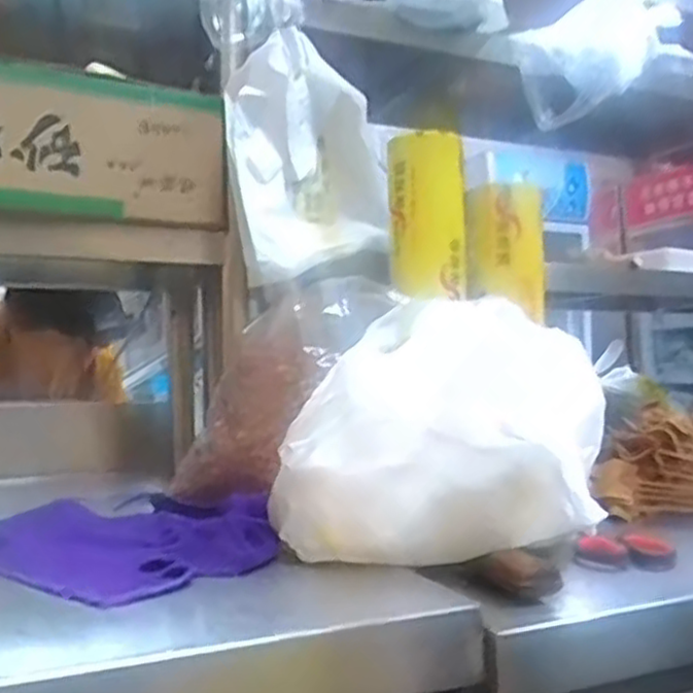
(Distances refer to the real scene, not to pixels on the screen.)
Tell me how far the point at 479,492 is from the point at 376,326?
20.9cm

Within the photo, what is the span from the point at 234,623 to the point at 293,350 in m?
0.339

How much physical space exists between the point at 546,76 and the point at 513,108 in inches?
5.49

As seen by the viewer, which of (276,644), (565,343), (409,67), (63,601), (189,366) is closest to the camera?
(276,644)

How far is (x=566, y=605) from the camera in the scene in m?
0.509

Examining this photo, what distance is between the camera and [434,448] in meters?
0.493

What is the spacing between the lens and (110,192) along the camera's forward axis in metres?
0.784

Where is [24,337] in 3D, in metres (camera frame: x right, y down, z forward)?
(-0.632, -0.018, 1.500)

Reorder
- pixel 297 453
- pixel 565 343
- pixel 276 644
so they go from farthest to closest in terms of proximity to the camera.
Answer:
pixel 565 343 → pixel 297 453 → pixel 276 644

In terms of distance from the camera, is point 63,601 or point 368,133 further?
point 368,133

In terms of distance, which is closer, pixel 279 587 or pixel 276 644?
pixel 276 644

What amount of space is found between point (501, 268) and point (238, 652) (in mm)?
604

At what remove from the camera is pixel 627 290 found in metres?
1.175

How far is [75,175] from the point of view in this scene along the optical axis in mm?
767

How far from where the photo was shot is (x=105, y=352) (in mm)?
1432

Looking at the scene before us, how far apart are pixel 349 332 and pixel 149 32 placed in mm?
676

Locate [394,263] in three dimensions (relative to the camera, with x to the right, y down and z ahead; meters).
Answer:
(0.057, -0.098, 0.901)

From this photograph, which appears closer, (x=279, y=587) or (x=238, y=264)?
(x=279, y=587)

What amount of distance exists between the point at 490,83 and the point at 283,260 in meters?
0.530

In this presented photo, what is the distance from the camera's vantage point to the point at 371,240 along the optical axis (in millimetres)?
951

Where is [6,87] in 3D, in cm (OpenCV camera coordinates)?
(-32.2, -24.6, 72.7)

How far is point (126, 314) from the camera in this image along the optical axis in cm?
138.4

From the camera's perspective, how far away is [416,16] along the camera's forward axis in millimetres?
994
